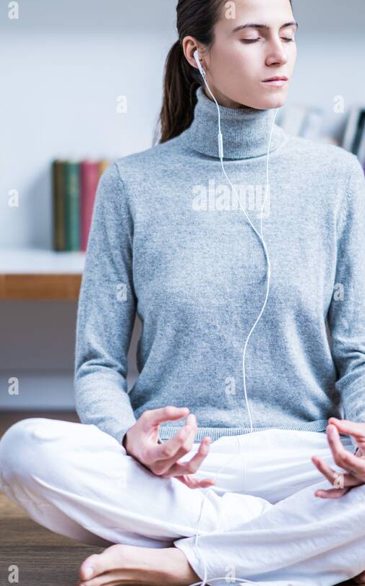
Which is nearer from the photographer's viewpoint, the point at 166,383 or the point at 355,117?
the point at 166,383

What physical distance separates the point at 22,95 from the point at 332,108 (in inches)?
29.0

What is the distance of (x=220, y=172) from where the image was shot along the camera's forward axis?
173cm

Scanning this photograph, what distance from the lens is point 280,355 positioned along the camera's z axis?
5.48ft

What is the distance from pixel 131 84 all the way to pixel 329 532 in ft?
4.84

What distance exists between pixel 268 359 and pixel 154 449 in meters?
0.24

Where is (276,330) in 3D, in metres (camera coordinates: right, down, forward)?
(0.13, 0.05, 1.67)

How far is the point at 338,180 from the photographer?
1.72 m

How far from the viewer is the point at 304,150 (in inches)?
69.2

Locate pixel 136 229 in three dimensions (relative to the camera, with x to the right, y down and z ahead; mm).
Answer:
(-67, -94, 1714)

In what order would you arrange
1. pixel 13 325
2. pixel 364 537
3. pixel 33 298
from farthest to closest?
pixel 13 325
pixel 33 298
pixel 364 537

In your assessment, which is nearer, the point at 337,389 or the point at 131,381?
the point at 337,389

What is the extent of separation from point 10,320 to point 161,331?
1.24m

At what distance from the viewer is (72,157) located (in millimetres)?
2748

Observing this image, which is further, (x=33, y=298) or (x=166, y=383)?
(x=33, y=298)

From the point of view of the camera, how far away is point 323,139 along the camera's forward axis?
2.64 m

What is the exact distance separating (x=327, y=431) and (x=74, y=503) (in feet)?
1.18

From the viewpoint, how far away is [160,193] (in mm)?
1725

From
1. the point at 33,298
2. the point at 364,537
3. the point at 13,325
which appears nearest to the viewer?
the point at 364,537

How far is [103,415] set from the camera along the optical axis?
5.37ft

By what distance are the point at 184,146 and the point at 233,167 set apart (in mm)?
97

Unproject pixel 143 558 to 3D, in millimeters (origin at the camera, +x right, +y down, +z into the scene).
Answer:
(-52, 354, 1581)

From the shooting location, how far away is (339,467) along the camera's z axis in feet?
5.12
